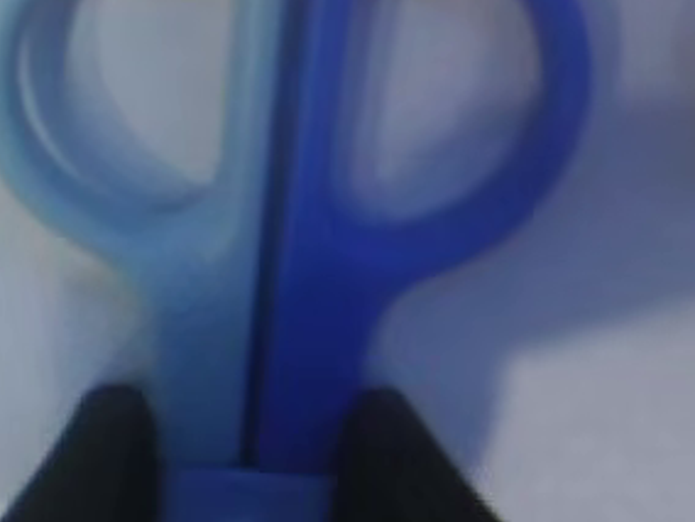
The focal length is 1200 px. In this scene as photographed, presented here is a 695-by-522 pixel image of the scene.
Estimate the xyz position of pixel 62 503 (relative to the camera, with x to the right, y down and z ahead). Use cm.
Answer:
(-2.2, 1.9, 9.4)

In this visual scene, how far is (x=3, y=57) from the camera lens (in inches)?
3.92

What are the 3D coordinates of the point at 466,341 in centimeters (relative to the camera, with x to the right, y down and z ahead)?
(1.1, 0.8, 11.9)

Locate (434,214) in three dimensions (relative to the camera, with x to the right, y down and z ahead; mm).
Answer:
(8, -4, 111)

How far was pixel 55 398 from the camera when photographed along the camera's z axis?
11.8 cm

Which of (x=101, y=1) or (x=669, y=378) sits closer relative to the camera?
(x=101, y=1)

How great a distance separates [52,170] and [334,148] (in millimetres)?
25

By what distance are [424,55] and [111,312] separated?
0.038 m

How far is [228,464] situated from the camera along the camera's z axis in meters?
0.113

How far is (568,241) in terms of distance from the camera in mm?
115

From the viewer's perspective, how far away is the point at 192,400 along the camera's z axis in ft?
0.363

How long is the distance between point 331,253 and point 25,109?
1.18 inches

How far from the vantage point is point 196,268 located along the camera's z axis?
106 millimetres

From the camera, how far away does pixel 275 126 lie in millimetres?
105

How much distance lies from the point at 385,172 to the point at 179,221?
0.064 feet

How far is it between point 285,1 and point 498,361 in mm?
42

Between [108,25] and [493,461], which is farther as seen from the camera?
[493,461]

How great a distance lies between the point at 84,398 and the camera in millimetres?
115

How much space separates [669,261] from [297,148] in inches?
1.48

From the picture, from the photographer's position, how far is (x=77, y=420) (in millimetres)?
111
